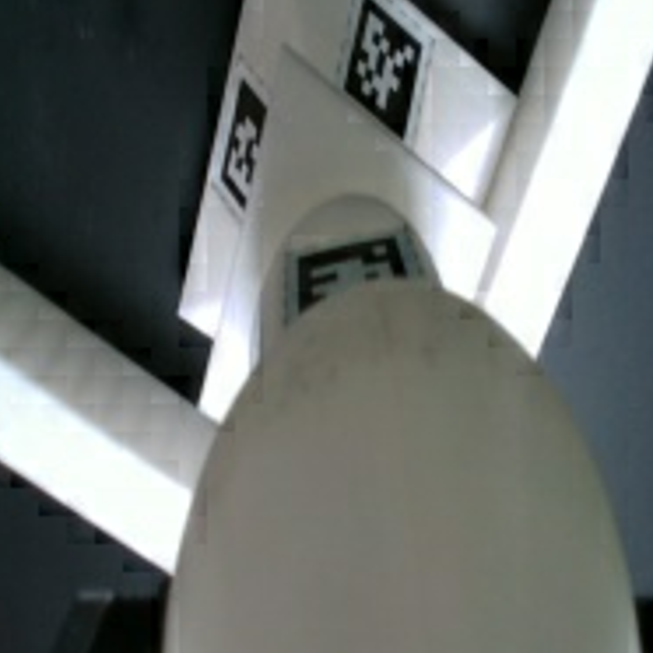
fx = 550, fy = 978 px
Seen from the camera, which is farther off, the spot at (647, 64) or the spot at (258, 208)? The spot at (647, 64) is the farther one.
Guess how far the spot at (289, 156) is from the lens. Answer in mm. 129 mm, roughly.
what depth is the spot at (296, 219) at
Answer in mm. Somewhere near 130 mm.
Based on this photo, what's the distance between the spot at (296, 219) and the spot at (598, 335) (mm)? Around 134 mm.
